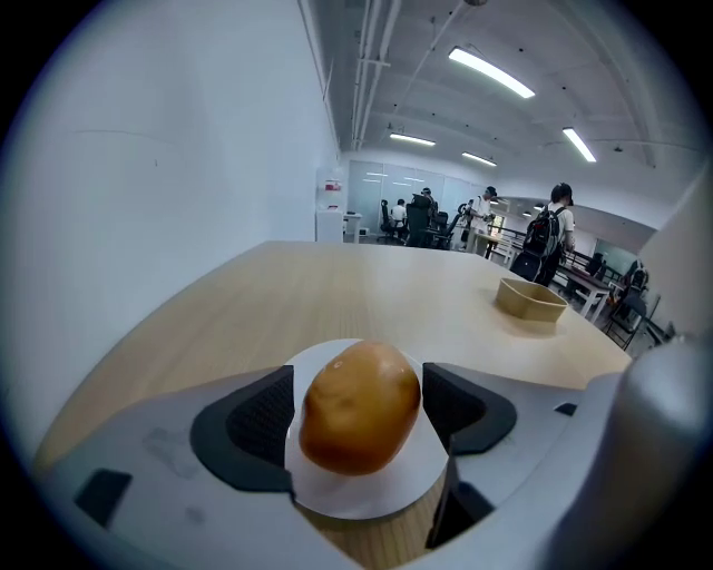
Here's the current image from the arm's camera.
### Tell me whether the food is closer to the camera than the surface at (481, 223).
yep

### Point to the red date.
The camera can't see the red date from here.

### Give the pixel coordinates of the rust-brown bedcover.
I don't see a rust-brown bedcover.

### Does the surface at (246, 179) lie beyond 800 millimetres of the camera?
nope

